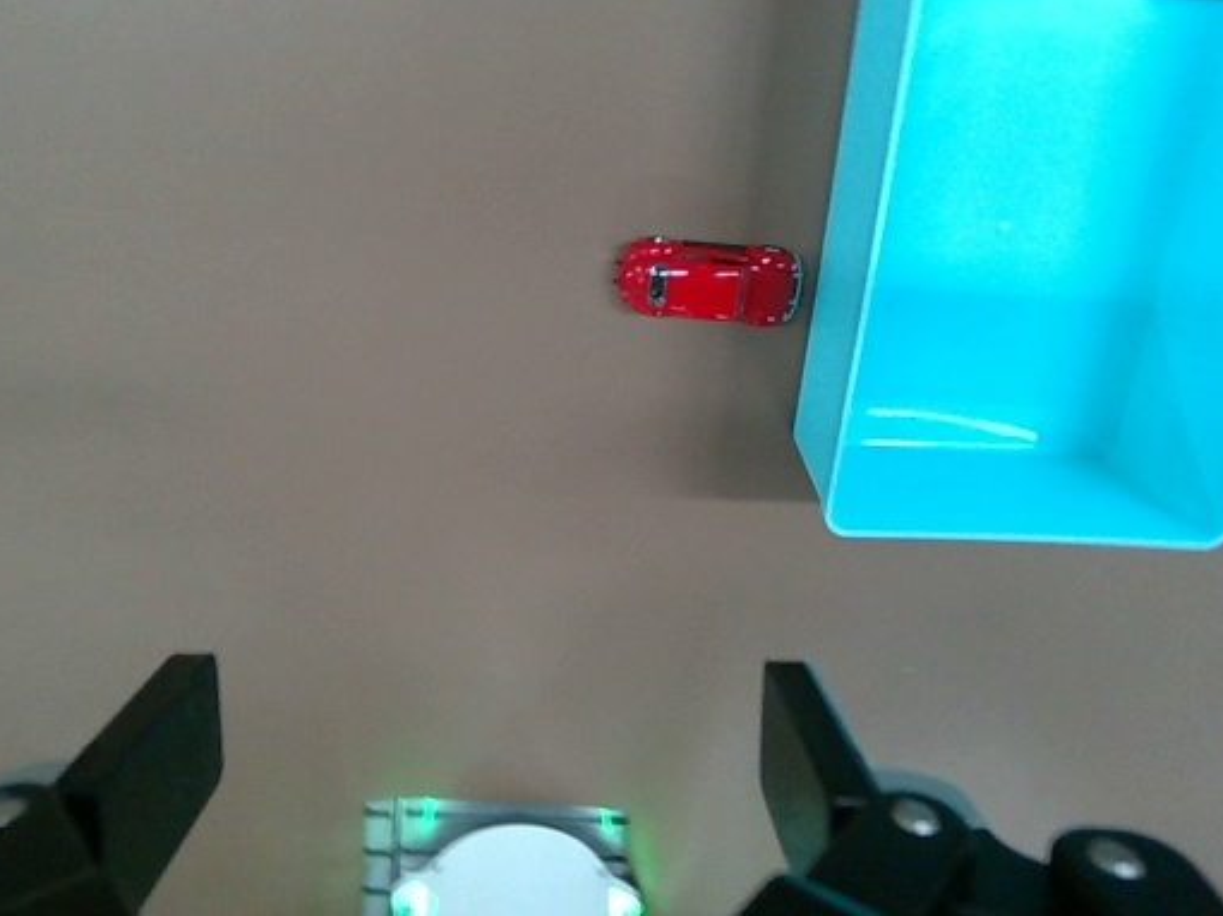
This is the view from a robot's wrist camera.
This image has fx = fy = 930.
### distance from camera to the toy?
52.4cm

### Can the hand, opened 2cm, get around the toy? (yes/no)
no

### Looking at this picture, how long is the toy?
10.8cm

